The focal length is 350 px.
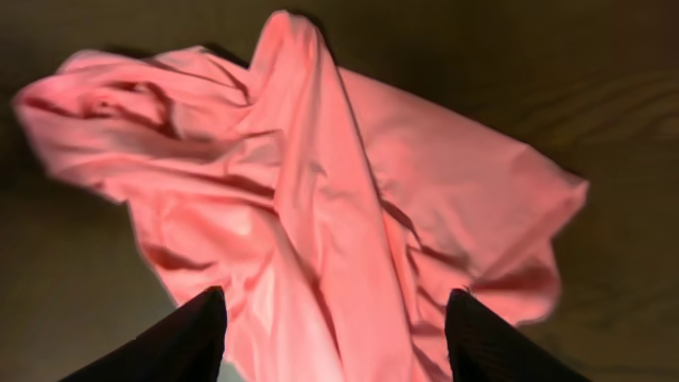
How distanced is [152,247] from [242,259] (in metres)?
0.092

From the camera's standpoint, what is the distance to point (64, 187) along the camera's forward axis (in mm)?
340

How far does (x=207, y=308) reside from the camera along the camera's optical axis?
0.082 metres

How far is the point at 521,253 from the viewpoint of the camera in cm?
32.8

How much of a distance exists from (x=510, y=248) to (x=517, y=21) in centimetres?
22.6

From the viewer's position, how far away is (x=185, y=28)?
0.347 meters

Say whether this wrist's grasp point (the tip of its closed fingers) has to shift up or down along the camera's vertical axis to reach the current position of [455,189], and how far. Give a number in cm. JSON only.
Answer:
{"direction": "up", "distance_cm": 3.5}

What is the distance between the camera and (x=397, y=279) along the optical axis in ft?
1.070

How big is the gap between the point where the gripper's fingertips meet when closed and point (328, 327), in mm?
245

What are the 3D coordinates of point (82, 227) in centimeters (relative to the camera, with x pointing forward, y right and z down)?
(33.8, -25.2, 3.8)

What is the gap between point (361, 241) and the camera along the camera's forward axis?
1.085 feet

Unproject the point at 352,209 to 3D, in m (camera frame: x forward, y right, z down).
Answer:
(0.333, 0.016, 0.019)

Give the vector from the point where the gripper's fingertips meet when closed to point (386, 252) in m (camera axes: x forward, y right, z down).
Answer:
(0.233, 0.048, 0.025)

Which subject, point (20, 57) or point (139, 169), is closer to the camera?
point (139, 169)

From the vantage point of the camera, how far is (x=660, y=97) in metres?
0.334

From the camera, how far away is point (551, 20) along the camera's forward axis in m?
0.341

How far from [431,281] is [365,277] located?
63mm

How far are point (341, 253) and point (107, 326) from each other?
0.783ft

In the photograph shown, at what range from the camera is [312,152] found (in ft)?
1.106

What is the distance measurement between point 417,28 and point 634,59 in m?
0.217

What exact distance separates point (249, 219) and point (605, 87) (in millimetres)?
369

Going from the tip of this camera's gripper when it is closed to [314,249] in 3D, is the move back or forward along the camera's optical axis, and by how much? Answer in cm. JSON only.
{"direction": "forward", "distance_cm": 23.7}

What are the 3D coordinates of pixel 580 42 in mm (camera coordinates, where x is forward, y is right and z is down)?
(339, 243, -146)
